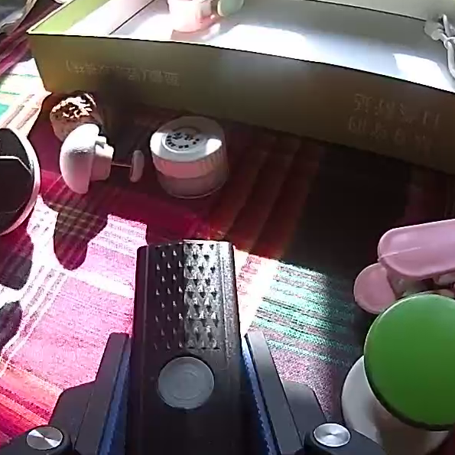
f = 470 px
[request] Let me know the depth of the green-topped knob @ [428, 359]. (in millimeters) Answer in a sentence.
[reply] From where the picture was taken, the green-topped knob @ [428, 359] is about 90 millimeters away.
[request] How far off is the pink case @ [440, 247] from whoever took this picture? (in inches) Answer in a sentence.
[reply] The pink case @ [440, 247] has a depth from the camera of 5 inches.
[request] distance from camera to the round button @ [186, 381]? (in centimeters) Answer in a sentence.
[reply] The round button @ [186, 381] has a depth from the camera of 10 centimeters.
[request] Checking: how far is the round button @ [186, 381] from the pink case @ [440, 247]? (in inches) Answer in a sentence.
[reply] The actual distance between the round button @ [186, 381] and the pink case @ [440, 247] is close to 3 inches.
